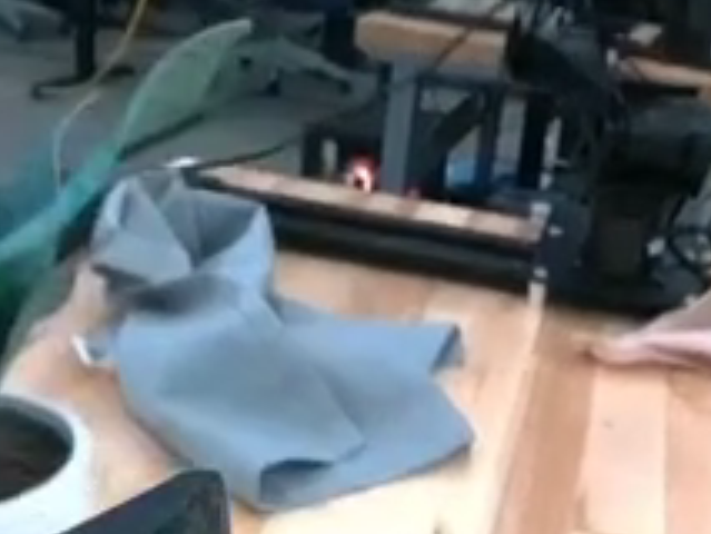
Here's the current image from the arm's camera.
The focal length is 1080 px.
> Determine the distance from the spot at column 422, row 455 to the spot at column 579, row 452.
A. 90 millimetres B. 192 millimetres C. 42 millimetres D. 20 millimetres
A. 90 millimetres
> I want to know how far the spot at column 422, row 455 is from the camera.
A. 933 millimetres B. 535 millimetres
B. 535 millimetres
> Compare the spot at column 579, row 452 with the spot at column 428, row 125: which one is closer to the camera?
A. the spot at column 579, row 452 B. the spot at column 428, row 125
A. the spot at column 579, row 452
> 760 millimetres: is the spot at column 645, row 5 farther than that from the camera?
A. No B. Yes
A. No
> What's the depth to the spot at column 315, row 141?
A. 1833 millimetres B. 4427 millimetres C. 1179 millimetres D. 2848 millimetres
D. 2848 millimetres
